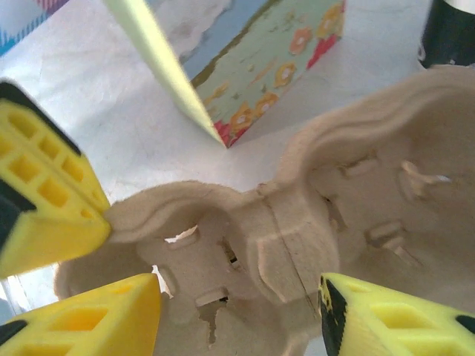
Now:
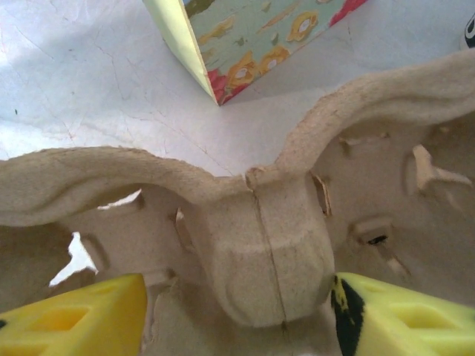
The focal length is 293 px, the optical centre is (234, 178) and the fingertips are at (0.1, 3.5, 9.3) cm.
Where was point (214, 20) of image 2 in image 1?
[213, 86]
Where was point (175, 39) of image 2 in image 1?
[185, 104]
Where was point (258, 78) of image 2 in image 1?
[256, 120]
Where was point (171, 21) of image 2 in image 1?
[181, 91]
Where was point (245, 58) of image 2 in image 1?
[242, 107]
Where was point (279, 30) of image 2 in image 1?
[265, 81]
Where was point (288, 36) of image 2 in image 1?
[274, 84]
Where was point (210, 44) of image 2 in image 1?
[212, 103]
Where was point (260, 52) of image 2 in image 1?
[254, 100]
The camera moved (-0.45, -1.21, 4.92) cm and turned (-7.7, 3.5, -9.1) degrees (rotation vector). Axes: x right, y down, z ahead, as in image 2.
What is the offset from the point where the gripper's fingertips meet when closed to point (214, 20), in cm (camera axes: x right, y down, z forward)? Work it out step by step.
Same point in image 1: (213, 86)
Lens distortion: small, but the point shifts too little to triangulate reliably
Depth by eye ≈ 19.9 cm
Right of the camera ≈ -1.3 cm
Down from the camera ≈ -10.9 cm
From the fingertips = (right, down, depth) - fingertips = (-1.3, -10.9, 19.9) - (0.1, 3.5, 9.3) = (-1.4, -14.4, 10.6) cm
Would the fingertips close on that exact spot? no
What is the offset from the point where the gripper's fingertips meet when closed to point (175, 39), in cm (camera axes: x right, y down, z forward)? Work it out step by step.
Same point in image 1: (185, 104)
Lens distortion: small, but the point shifts too little to triangulate reliably
Depth by eye ≈ 25.4 cm
Right of the camera ≈ -5.1 cm
Down from the camera ≈ -12.2 cm
From the fingertips = (right, down, depth) - fingertips = (-5.1, -12.2, 25.4) - (0.1, 3.5, 9.3) = (-5.2, -15.7, 16.1) cm
Would the fingertips close on that exact spot? no
